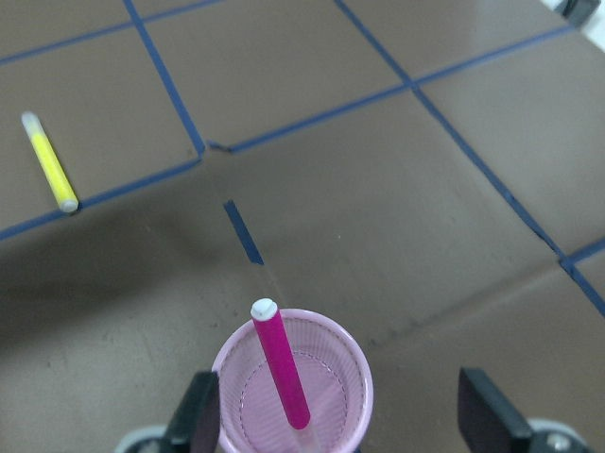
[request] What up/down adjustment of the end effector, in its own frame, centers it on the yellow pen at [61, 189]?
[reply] up by 0.070 m
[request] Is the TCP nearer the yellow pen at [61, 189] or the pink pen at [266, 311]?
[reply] pink pen
